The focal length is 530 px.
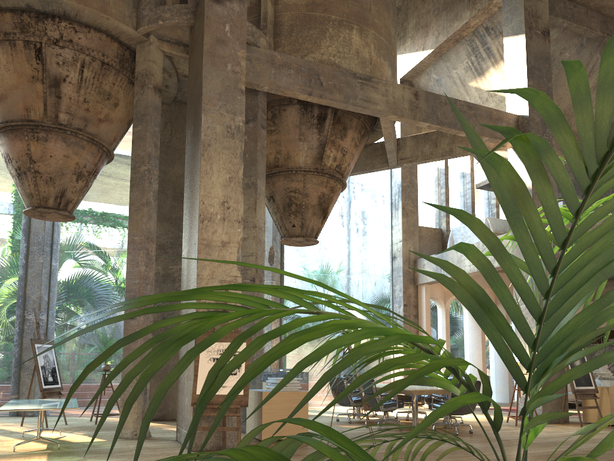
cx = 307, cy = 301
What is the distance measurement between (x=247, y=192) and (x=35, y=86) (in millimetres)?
3643

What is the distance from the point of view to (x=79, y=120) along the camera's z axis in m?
8.62

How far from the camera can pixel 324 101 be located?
30.2ft

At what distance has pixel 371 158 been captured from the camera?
1252 centimetres

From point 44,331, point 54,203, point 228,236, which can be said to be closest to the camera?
point 228,236

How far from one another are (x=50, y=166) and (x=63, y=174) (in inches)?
8.9

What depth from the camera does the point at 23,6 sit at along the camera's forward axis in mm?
7778

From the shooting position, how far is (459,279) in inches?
19.3

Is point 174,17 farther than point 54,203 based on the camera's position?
No

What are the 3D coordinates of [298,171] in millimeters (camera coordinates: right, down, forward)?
(-170, -2536, 10300)

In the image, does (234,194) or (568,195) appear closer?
(568,195)

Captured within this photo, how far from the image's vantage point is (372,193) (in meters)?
57.6

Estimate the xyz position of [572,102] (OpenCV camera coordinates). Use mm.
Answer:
(175, -130, 346)

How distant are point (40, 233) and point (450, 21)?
11.1 m

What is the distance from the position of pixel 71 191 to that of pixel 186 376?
13.3ft

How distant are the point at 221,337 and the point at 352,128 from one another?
1061 cm

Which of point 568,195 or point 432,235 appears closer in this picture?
point 568,195

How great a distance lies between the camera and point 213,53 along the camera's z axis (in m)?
7.47

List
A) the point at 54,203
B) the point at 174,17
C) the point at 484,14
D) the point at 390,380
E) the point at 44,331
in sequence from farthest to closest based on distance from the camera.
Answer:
the point at 390,380, the point at 484,14, the point at 44,331, the point at 54,203, the point at 174,17

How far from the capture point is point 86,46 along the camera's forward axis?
27.2ft

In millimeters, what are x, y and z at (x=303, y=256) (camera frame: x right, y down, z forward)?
(-349, -4778, 55732)

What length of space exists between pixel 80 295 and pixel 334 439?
4165cm

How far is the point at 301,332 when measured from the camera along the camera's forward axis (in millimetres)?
494
